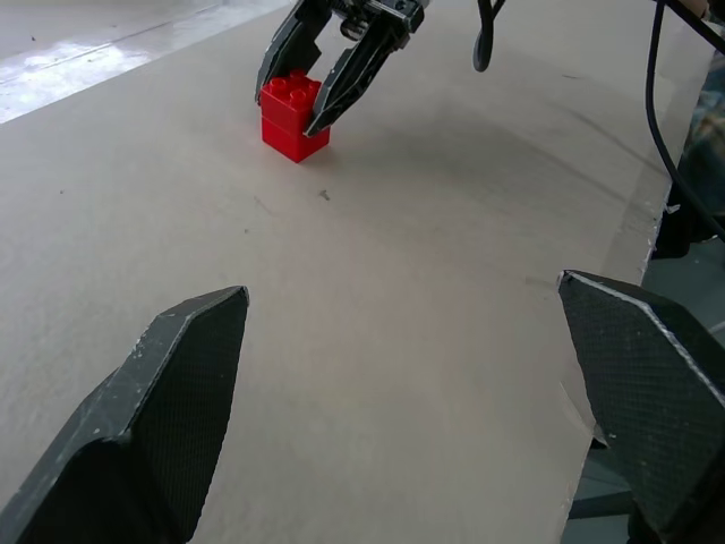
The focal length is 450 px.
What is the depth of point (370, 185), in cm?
25.8
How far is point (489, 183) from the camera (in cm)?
27.8
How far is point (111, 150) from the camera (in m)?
0.242
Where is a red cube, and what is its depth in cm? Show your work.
Position in the image: (292, 112)
Endpoints: (285, 76), (300, 161)
Span in the image = sqrt((300 - 285)^2 + (161 - 76)^2) = 86 px
Physical span: about 5.1 cm
Distance from the camera = focal length * physical span / span in the image = 450 * 5.1 / 86 = 26.7 cm
